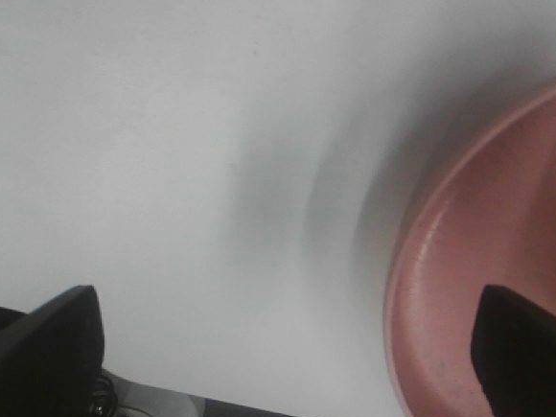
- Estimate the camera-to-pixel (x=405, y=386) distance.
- 222 mm
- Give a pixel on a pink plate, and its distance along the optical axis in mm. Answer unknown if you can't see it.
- (x=450, y=282), 221 mm
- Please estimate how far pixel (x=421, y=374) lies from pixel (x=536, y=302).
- 63 mm
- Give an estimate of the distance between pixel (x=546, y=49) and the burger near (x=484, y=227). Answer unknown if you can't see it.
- unknown
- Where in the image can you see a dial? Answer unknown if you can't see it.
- unknown
